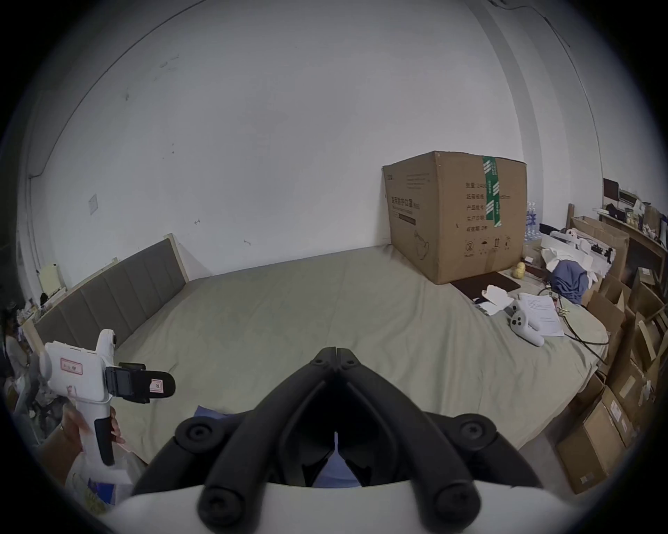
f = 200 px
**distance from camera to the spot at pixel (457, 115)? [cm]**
92.3

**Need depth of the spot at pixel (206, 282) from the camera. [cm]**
112.8

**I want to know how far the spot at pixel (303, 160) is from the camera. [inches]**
41.1

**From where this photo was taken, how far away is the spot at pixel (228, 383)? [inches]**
15.9

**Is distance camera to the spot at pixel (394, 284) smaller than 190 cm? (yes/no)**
yes

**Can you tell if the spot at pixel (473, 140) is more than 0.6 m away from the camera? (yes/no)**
yes

